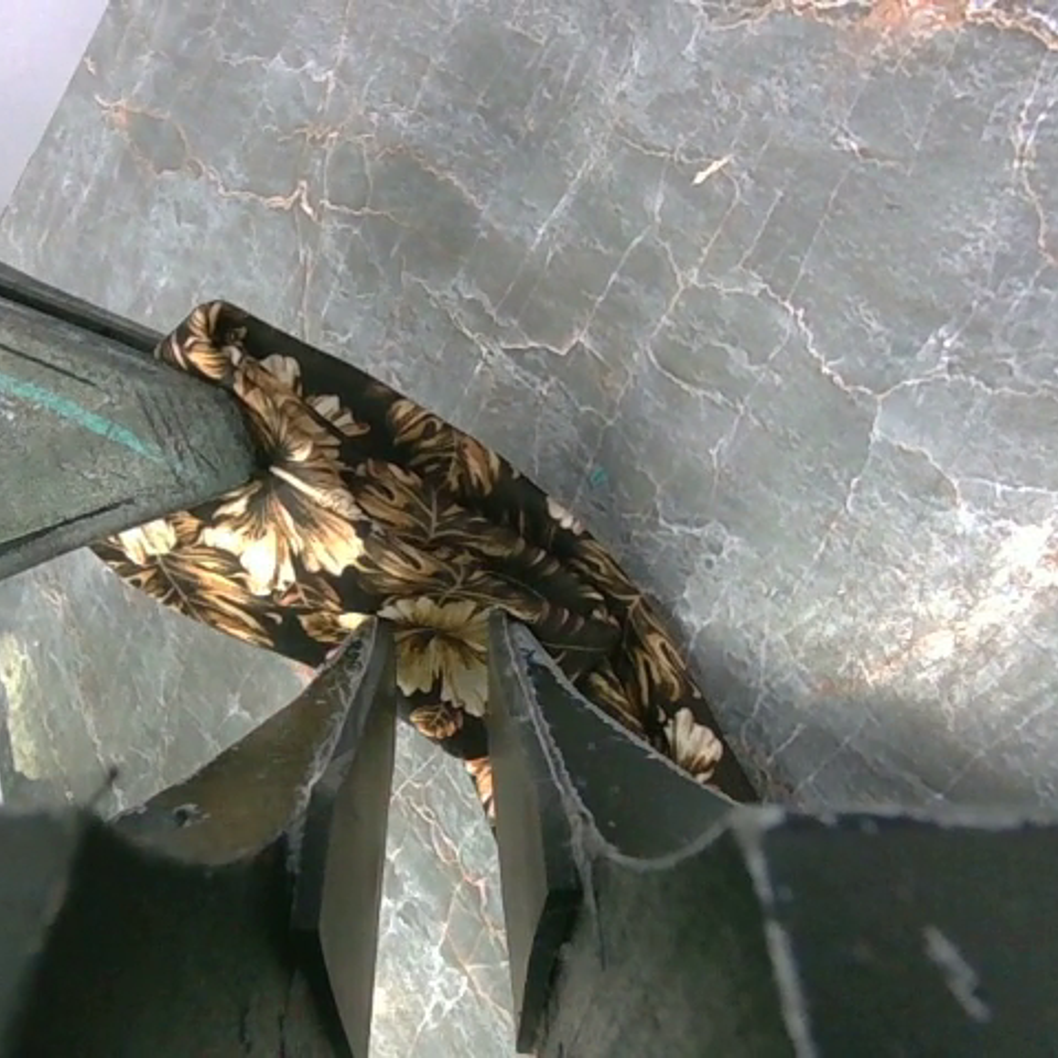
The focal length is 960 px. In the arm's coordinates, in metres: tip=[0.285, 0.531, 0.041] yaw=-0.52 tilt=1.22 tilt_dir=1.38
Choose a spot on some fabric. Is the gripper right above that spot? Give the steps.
Fabric: pixel (386, 523)
Where the gripper would land: (553, 650)
Gap right in the image ≈ 0.009 m, ignoring height (the point only appears left of the landing spot because of the viewpoint)
Gap up in the image ≈ 0.014 m
Image right, in the arm's axes = (cos(yaw), sin(yaw)) = (cos(-0.52), sin(-0.52)) = (0.868, -0.497)
Image up, in the arm's axes = (-sin(yaw), cos(yaw)) = (0.497, 0.868)
Move = gap right × image right + gap up × image up = 0.009 × (0.868, -0.497) + 0.014 × (0.497, 0.868) = (0.015, 0.008) m
Goal = tip + move = (0.285, 0.531) + (0.015, 0.008) = (0.300, 0.539) m
Distance to move = √(0.015² + 0.008²) = 0.017 m
Lined up (within 0.02 m)? 0.017 < 0.02, so yes
